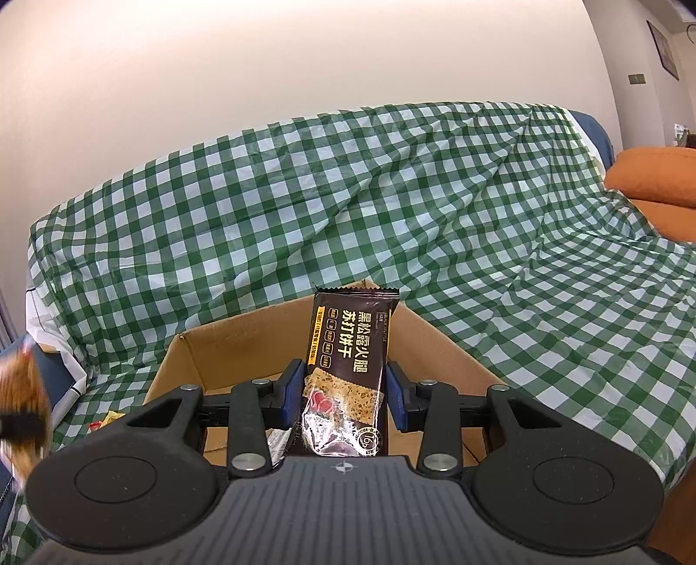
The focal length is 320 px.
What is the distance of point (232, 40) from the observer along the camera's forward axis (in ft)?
2.210

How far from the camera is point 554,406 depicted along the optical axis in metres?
0.313

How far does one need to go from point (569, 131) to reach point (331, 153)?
0.897 m

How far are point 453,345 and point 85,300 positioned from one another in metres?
0.741

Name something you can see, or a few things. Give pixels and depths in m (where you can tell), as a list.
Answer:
- orange cushion (653, 183)
- dark brown cracker packet (350, 361): 0.134 m
- box (239, 349): 0.441 m

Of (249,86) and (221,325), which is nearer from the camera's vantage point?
(221,325)

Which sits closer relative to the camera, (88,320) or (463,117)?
(88,320)

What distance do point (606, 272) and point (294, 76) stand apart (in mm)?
925

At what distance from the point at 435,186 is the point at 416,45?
20.62 inches

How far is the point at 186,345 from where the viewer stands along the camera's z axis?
417mm

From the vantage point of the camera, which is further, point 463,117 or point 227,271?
point 463,117

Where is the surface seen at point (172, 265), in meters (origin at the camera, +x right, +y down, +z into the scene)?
(-0.366, -0.055, 0.624)

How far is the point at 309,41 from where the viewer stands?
725mm

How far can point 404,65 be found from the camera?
0.797 meters

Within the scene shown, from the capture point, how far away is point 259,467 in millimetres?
56

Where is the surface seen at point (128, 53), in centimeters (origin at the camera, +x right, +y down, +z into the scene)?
(-63.2, -69.8, 59.5)

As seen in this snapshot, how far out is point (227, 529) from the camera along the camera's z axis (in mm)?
38

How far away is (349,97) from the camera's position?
30.75 inches
